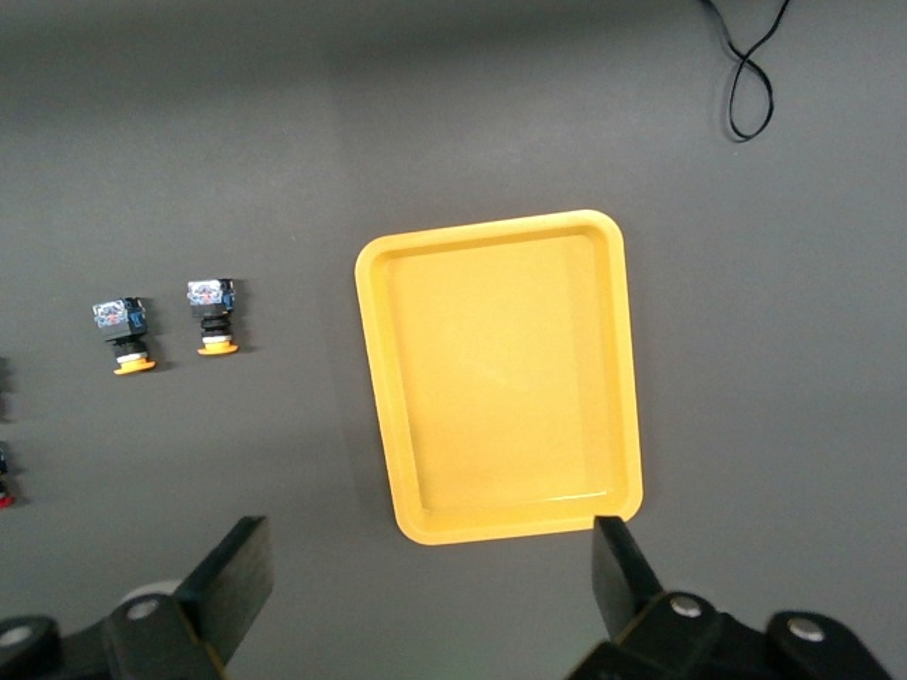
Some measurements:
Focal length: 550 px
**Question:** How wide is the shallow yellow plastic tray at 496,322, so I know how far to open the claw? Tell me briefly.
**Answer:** Close to 263 millimeters.

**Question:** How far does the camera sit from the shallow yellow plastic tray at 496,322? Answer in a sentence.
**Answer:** It's 578 millimeters away.

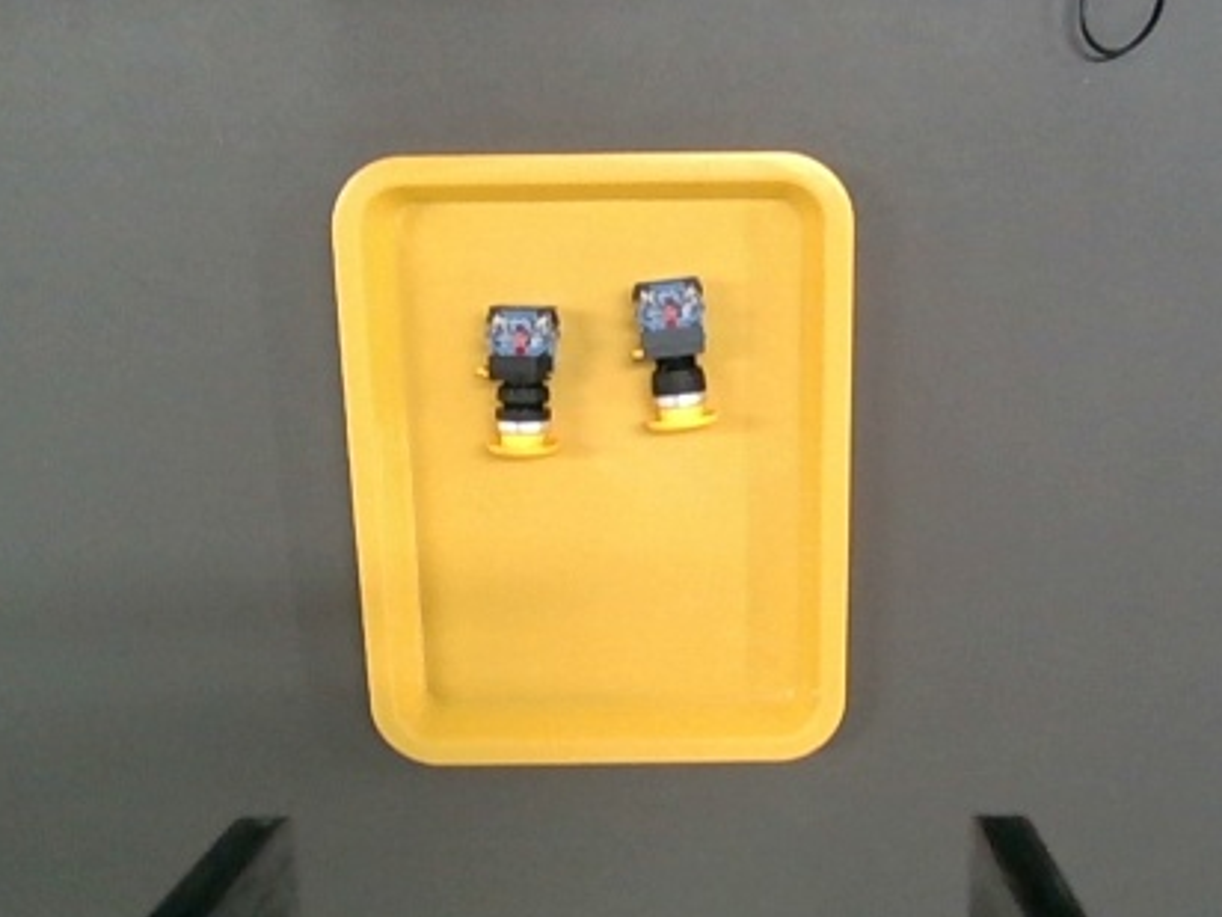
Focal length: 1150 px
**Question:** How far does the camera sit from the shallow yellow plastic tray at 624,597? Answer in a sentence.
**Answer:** It's 659 millimeters away.

